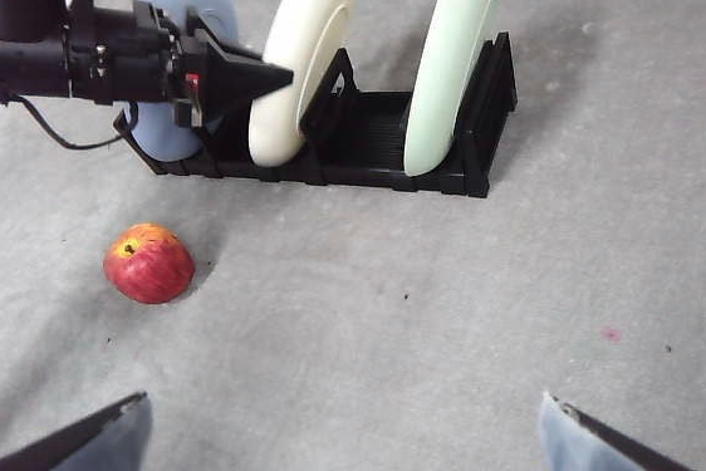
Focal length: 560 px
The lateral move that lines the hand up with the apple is 19 cm to the left.
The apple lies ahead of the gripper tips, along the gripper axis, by 37 cm.
